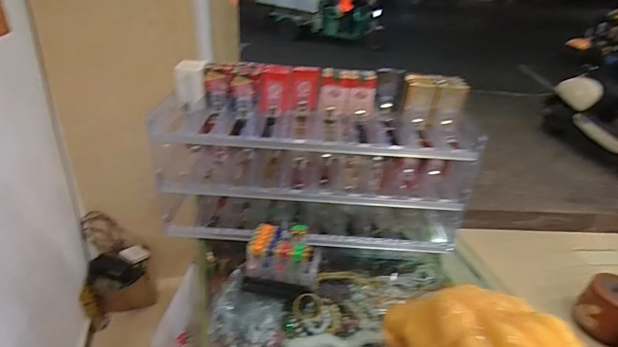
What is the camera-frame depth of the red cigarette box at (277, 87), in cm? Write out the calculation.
Opposite edges: (280, 65), (276, 114)
Real span parallel to the image plane: about 10.6 cm
Apparent span = sqrt((280 - 276)^2 + (114 - 65)^2) = 49 px
Focal length: about 380 px
Depth = focal length * real span / apparent span = 380 * 10.6 / 49 = 82.2 cm
